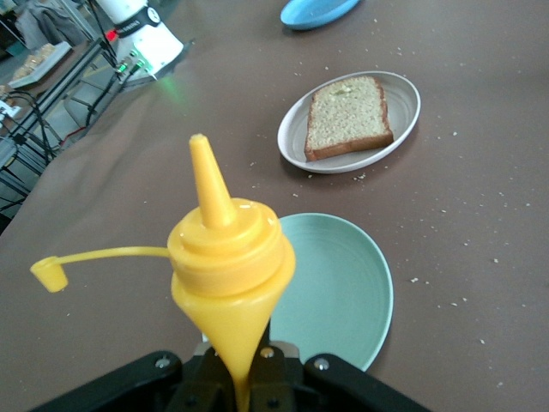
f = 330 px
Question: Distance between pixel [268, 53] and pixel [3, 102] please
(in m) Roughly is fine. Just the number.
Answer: 1.35

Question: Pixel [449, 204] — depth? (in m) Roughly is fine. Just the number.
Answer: 0.34

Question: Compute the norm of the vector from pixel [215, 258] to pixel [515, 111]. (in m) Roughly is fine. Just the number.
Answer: 0.43

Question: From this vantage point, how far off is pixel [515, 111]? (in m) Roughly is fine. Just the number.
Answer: 0.38

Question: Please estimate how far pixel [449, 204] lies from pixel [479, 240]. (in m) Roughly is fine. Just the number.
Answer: 0.05

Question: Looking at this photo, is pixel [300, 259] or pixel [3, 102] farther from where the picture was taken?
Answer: pixel [3, 102]

